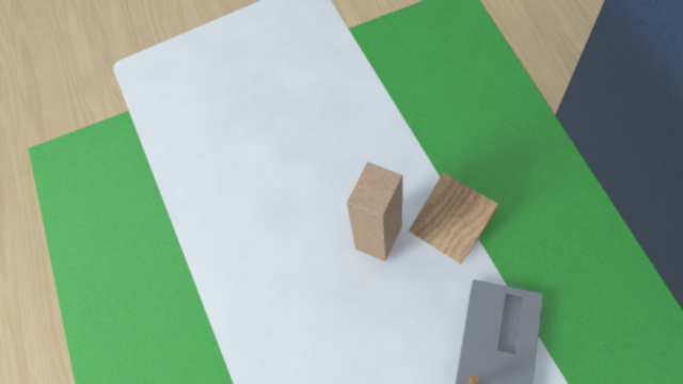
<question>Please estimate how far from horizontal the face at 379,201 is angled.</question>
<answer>Roughly 0°.</answer>
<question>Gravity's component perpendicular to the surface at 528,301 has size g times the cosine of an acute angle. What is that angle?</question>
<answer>Roughly 0°.</answer>
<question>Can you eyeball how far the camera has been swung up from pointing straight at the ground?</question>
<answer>Roughly 25°.</answer>
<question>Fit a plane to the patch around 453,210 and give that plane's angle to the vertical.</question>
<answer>Roughly 63°.</answer>
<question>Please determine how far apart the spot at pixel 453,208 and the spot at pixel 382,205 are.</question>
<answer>Roughly 14 cm.</answer>
